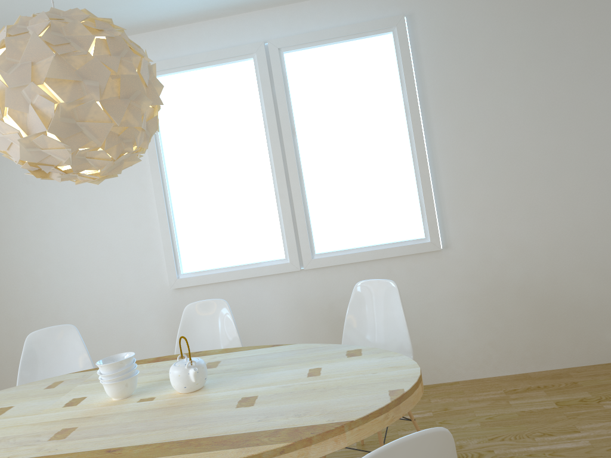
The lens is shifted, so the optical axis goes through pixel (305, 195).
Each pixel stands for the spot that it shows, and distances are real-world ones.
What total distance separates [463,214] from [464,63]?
1.01m

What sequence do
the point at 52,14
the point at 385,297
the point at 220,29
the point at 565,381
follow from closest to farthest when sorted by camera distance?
the point at 52,14 < the point at 385,297 < the point at 565,381 < the point at 220,29

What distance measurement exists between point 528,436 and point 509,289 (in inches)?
40.2

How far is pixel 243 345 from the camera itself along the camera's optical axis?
369cm

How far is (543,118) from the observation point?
3.46m

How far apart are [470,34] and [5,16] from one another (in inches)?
113

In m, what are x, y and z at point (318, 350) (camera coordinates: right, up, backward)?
(0.06, -0.68, -2.32)

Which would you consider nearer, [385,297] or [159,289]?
[385,297]

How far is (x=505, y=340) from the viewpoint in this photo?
3.52 m

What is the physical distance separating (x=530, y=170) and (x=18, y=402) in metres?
3.15

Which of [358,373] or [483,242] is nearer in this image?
[358,373]

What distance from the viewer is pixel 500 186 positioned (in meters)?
3.50

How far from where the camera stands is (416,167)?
11.5ft

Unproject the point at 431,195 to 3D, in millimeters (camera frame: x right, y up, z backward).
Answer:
(831, 3, -3495)

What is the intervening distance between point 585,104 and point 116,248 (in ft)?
10.9

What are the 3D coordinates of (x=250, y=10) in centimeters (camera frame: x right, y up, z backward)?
(-38, 126, -360)

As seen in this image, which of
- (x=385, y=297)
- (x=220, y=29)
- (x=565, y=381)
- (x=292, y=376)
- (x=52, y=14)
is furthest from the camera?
(x=220, y=29)

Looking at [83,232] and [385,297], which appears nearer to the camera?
[385,297]

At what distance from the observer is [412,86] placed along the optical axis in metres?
3.49

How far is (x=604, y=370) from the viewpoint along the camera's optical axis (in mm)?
3355

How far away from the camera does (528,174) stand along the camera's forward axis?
348cm

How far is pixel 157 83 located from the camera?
199cm

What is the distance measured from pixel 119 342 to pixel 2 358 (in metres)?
0.91
